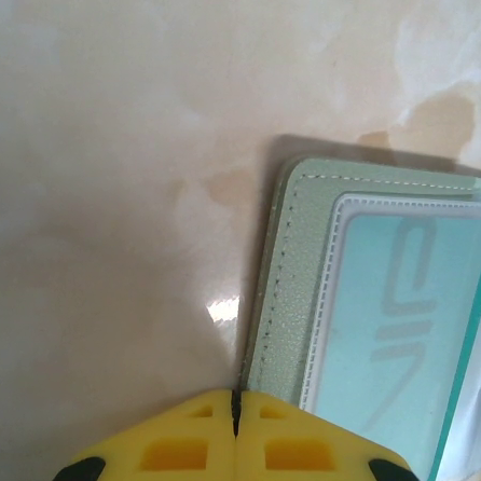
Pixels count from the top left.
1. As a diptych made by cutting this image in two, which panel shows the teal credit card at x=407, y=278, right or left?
right
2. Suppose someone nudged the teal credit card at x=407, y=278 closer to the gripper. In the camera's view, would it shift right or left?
left
